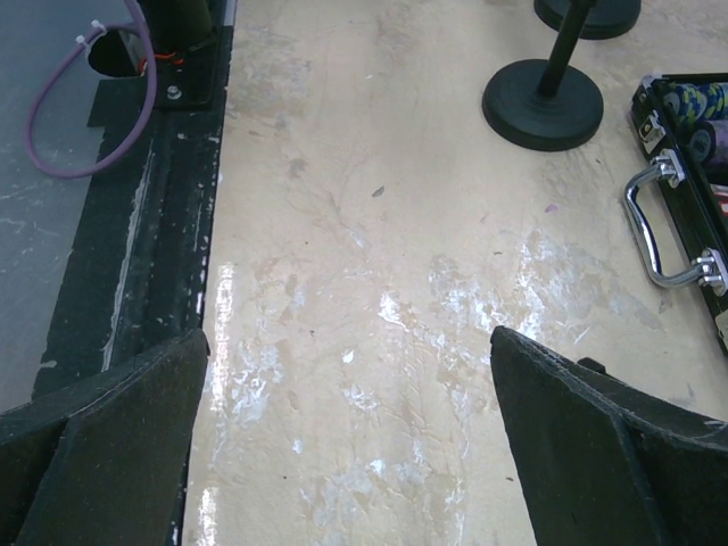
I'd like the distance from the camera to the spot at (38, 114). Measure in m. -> 0.466 meters
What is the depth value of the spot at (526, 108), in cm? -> 45.3 centimeters
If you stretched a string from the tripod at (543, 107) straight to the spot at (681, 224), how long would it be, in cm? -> 15.5 centimeters
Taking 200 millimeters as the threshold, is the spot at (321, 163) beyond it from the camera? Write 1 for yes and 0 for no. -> 1
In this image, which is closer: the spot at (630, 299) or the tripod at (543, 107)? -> The spot at (630, 299)
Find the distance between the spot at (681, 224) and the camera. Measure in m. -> 0.393 meters
